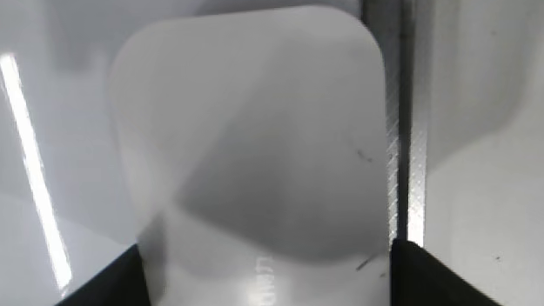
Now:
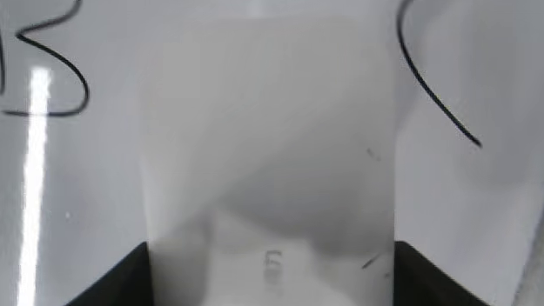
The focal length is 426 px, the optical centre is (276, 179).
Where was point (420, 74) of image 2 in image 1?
out of view
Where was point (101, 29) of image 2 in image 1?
out of view
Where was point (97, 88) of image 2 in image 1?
out of view
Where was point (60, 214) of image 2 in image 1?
out of view
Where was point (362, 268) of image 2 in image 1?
moved
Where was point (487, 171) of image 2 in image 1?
out of view
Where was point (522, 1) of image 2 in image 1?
out of view
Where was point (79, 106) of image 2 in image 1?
out of view
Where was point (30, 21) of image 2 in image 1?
out of view
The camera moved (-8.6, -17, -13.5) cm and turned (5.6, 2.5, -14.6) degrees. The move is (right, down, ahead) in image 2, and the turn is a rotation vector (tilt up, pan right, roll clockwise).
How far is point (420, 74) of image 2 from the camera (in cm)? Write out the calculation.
Match in image 1: out of view, so can't triangulate
Depth ≈ 21.1 cm
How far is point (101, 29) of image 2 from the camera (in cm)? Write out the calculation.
Match in image 1: out of view, so can't triangulate
Depth ≈ 21.6 cm
